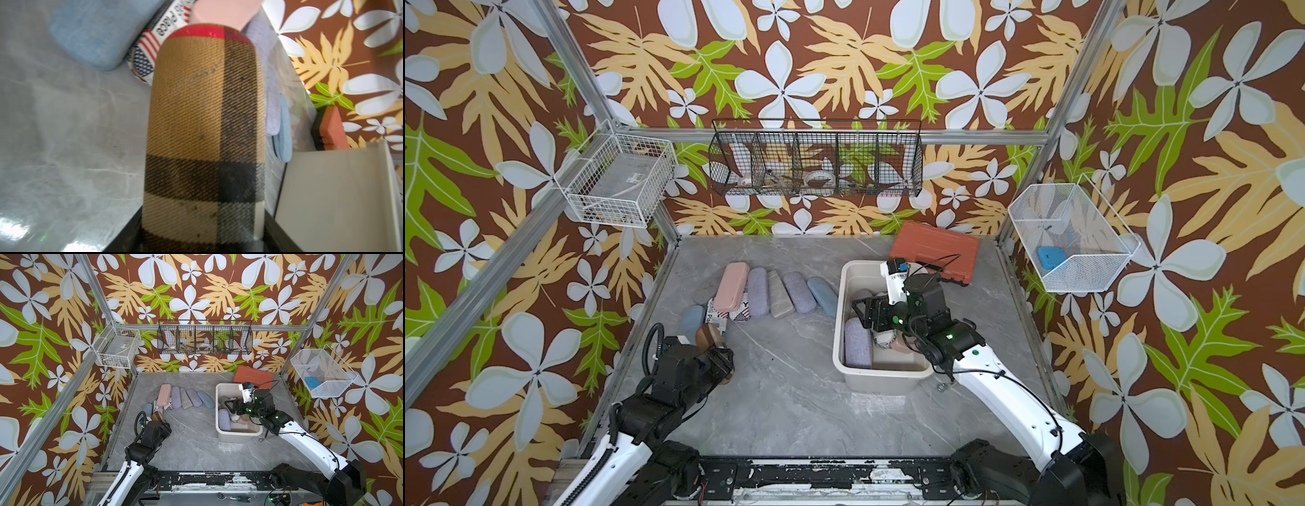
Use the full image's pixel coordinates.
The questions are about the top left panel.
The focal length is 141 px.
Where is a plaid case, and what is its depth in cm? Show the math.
Pixel: (205, 130)
Edges: (148, 125), (265, 126)
Apparent span = √((265 - 148)² + (126 - 125)²) = 117 px
True span ≈ 5.7 cm
Distance = focal length × true span / apparent span = 141 × 5.7 / 117 = 6.9 cm
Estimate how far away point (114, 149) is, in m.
0.162
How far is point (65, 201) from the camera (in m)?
0.134
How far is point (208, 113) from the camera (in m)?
0.065
